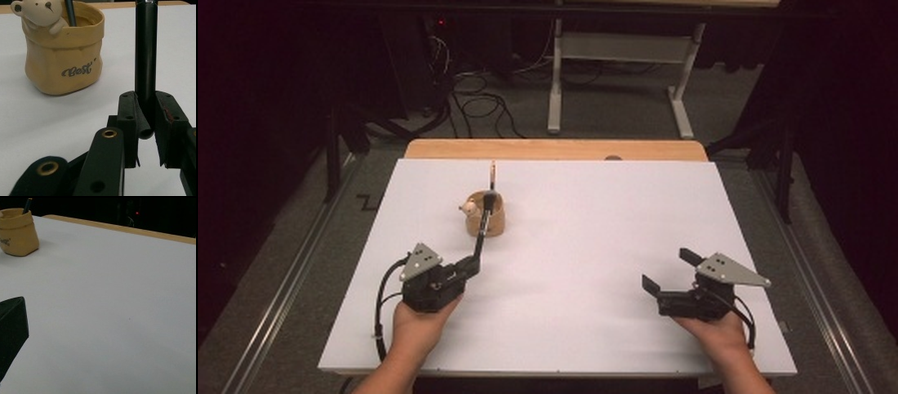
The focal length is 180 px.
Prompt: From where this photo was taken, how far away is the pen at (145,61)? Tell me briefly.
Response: 8.1 cm from the camera.

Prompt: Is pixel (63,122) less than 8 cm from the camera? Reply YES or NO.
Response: NO

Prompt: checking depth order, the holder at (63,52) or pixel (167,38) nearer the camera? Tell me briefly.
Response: The holder at (63,52).

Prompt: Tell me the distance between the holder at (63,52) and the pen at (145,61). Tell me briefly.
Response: Roughly 10.6 cm.

